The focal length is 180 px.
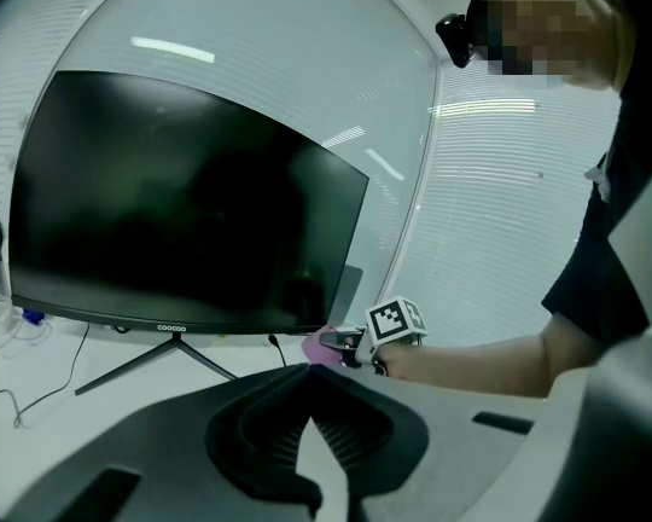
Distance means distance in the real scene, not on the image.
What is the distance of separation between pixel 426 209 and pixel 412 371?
2.331 ft

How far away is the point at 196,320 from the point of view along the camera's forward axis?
9.39 inches

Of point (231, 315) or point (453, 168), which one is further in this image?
point (453, 168)

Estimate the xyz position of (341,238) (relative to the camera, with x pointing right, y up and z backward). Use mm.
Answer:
(31, 46, -375)

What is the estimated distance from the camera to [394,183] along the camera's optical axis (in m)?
0.685

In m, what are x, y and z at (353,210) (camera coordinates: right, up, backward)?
(0.057, 0.105, -0.378)

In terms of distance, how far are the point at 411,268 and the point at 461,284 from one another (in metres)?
0.218

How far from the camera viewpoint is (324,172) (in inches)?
12.58

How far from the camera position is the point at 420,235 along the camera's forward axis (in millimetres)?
751

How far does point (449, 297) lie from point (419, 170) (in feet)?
1.858

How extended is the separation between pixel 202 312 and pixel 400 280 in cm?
75.5

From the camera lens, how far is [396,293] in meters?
0.786

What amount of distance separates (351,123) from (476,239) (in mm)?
584

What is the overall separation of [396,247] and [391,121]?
0.512 metres

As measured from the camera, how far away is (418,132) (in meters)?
0.705

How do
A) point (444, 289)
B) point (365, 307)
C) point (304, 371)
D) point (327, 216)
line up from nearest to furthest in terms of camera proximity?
point (304, 371) < point (327, 216) < point (444, 289) < point (365, 307)

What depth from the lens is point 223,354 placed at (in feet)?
1.106

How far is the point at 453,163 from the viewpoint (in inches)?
26.32

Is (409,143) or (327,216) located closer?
(327,216)

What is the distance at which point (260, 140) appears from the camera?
24.4 cm

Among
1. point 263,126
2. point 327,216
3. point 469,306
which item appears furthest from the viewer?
point 469,306

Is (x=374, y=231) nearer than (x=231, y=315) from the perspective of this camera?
No

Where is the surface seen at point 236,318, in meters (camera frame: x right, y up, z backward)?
(-0.153, -0.097, -0.278)
